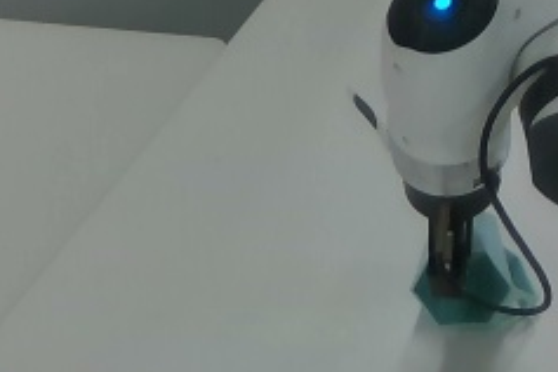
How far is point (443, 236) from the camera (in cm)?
111.6
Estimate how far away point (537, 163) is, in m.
0.924
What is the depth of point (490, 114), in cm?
96.0
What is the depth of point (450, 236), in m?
1.115
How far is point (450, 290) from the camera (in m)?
1.152
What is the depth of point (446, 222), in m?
1.097
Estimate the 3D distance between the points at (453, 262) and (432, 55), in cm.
24.3
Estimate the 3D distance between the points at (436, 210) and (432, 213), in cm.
0.6
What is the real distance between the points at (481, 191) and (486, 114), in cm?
11.8
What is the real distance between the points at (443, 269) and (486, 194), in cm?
6.9
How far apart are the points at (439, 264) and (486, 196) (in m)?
0.065
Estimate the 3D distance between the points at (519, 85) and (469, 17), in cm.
7.7
